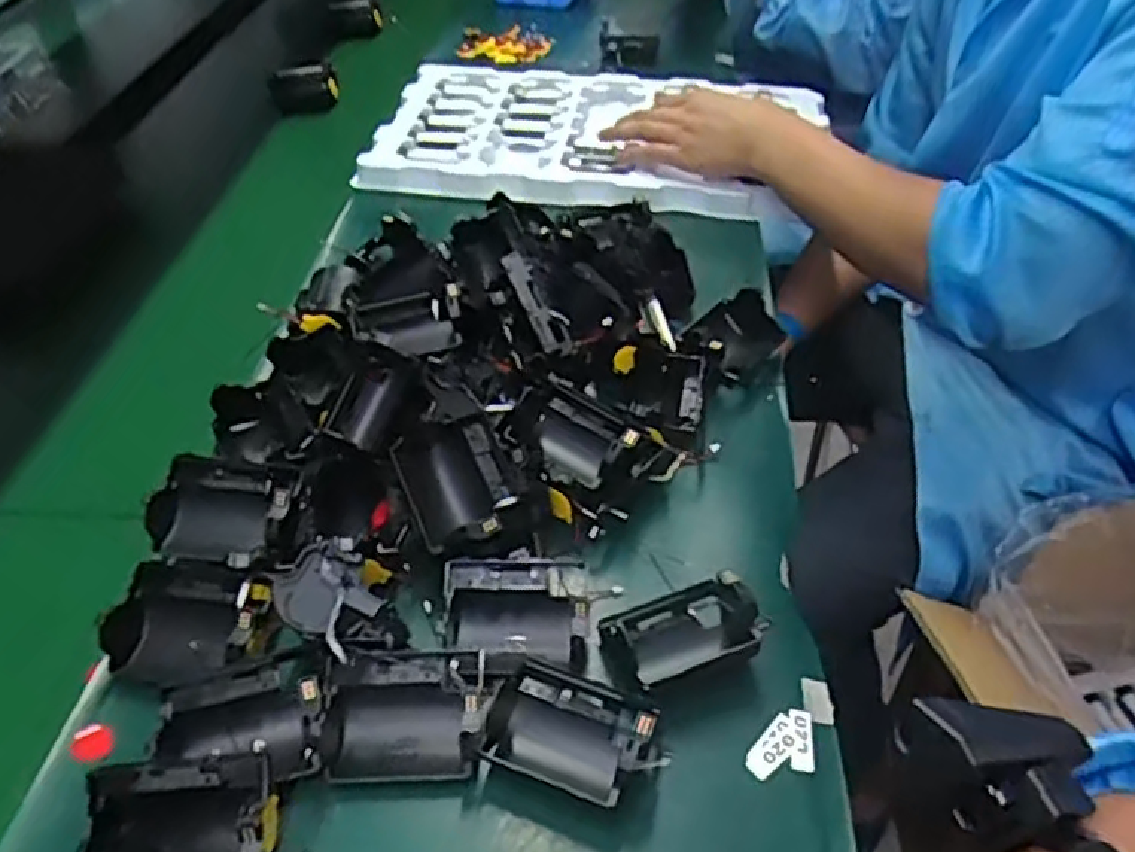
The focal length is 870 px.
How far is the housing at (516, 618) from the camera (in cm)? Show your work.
Edge pixels: (444, 602), (590, 602)
True size: about 7.3 cm
Apparent size = 590 - 444 = 146 px
Depth = focal length * true size / apparent size = 870 * 7.3 / 146 = 43.5 cm
